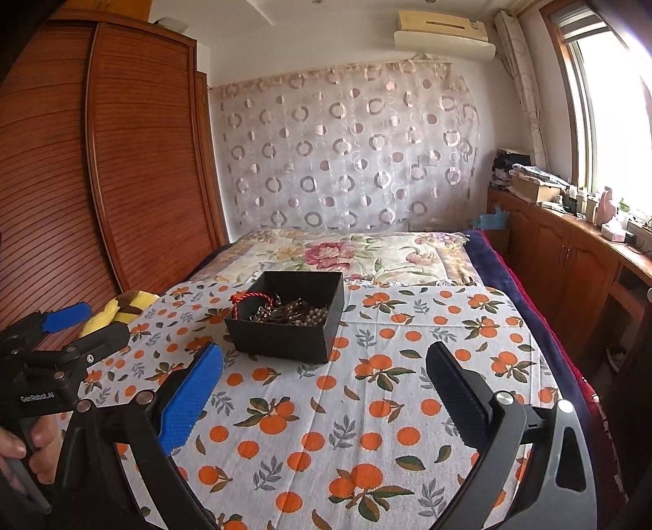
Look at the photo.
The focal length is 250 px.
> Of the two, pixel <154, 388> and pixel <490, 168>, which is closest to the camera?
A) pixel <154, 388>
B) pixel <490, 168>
A)
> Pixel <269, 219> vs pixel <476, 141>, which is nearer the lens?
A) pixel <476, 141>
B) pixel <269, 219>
A)
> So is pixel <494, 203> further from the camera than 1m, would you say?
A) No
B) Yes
B)
